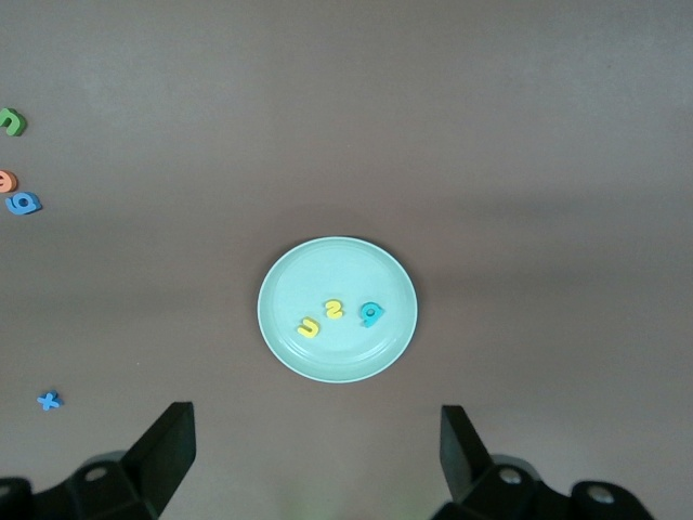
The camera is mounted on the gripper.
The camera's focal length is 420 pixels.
Does the end effector need a leftward or rightward shift to align with the blue plate at pixel x=348, y=340? Answer: right
How far does the arm still need to advance before the fingertips are even with the blue plate at pixel x=348, y=340? I need it in centimetres. Leave out the unit. Answer: 38.2
